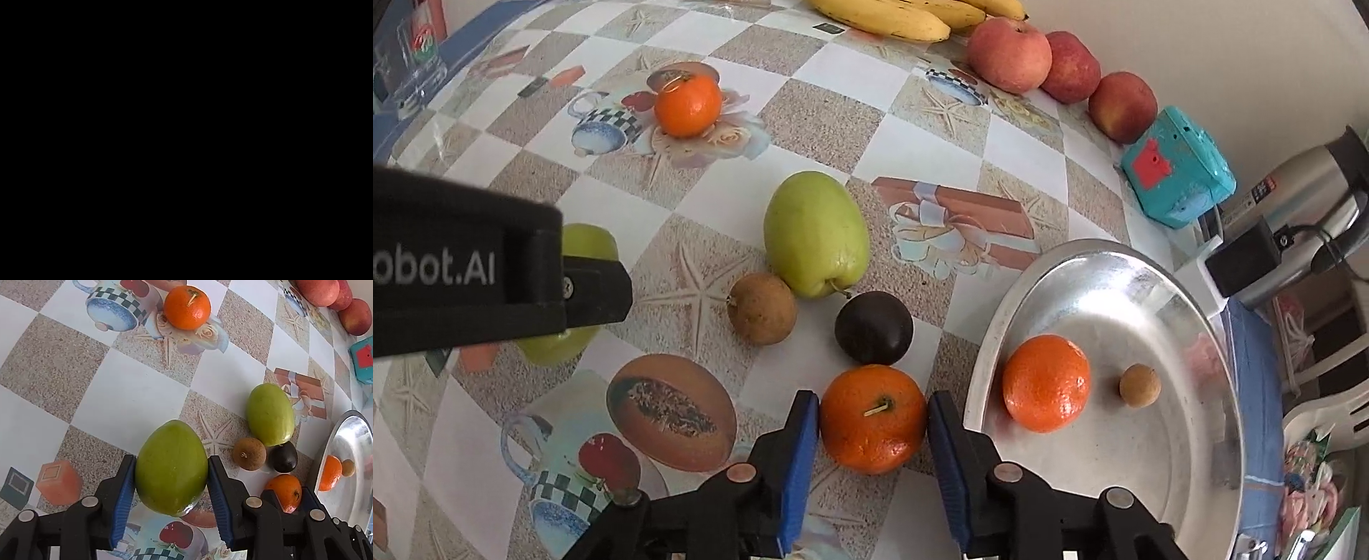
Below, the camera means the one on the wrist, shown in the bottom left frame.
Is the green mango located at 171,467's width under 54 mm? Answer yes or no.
yes
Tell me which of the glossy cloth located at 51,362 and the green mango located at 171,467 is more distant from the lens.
the glossy cloth
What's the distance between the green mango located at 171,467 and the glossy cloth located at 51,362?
106 mm
